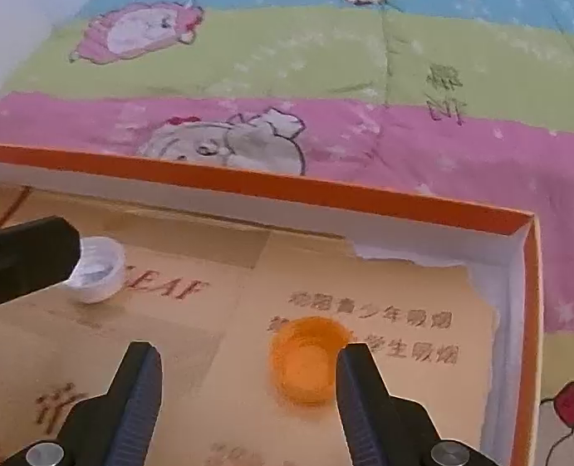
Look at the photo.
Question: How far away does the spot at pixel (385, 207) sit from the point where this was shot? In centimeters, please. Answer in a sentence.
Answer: In this image, the depth of the spot at pixel (385, 207) is roughly 20.3 centimeters.

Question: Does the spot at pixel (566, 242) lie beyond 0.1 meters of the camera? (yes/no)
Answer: Yes.

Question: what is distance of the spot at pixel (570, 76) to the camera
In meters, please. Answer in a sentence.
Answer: Seen from the camera, the spot at pixel (570, 76) lies at a depth of 0.293 meters.

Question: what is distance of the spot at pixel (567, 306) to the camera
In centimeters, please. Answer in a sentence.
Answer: The camera sees the spot at pixel (567, 306) at a depth of 19.2 centimeters.

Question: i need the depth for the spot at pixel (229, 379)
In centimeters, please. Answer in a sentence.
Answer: The spot at pixel (229, 379) appears at a camera distance of 18.3 centimeters.

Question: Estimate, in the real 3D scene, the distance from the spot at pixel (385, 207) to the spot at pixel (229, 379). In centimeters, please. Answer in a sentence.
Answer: The actual distance between the spot at pixel (385, 207) and the spot at pixel (229, 379) is close to 9.0 centimeters.

